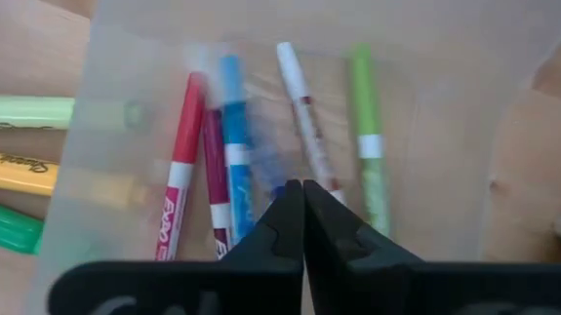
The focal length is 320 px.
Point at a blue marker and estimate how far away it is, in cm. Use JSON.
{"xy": [234, 108], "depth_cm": 16.7}
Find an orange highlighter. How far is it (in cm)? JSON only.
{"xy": [0, 170], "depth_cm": 15.6}
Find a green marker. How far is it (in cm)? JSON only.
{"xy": [362, 82], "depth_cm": 17.0}
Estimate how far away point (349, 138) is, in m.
0.168
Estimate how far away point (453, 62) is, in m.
0.169
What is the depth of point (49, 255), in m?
0.163
